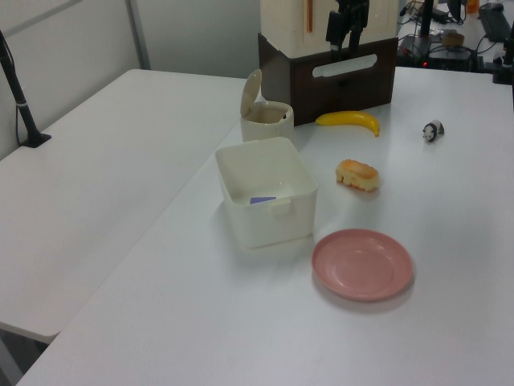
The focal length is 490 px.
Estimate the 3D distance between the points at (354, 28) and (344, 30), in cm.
8.8
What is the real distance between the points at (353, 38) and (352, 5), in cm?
11.9
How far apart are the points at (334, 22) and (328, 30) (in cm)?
2.1
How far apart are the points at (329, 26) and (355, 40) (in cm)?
12.8
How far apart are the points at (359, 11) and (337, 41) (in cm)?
9.3
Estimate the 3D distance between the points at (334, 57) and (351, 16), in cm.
8.8
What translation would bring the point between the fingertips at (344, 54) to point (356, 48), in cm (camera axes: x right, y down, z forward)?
3.3, -1.9, 2.3
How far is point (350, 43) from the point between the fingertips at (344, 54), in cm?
4.5
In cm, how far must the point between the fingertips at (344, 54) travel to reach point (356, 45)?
4.6
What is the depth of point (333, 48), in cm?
103.7
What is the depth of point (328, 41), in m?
1.015
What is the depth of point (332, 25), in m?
0.997
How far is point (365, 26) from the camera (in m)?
1.099
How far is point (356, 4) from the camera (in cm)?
99.1
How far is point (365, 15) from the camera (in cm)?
108.2
